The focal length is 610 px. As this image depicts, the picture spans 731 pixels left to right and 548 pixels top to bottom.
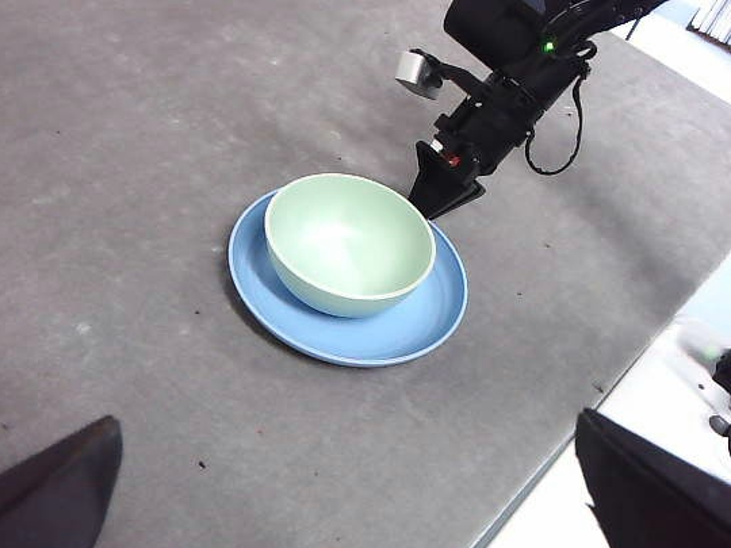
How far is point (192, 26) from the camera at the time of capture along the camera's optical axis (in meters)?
0.733

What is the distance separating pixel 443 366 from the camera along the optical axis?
0.488 m

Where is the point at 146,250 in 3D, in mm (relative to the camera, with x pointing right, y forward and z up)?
(-178, 497, 19)

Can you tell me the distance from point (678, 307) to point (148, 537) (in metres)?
0.505

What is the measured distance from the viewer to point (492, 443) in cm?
45.3

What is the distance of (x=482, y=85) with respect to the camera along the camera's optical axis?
0.500 meters

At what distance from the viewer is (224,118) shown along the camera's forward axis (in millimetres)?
635

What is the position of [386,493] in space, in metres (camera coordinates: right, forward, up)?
(0.014, 0.408, -0.146)

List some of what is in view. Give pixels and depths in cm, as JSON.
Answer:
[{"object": "bowl", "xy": [349, 244], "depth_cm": 54.6}, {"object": "plate", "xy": [355, 345], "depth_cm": 47.2}]

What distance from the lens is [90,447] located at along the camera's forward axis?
107 mm

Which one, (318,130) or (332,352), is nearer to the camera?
(332,352)

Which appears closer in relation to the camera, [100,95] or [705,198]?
[100,95]

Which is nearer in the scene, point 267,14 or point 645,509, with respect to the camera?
point 645,509

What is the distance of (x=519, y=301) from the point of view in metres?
0.557

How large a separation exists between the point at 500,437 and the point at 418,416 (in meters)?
0.063

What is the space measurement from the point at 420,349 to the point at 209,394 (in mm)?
160

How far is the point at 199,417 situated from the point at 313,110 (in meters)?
0.389

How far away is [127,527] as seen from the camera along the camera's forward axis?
0.358 m
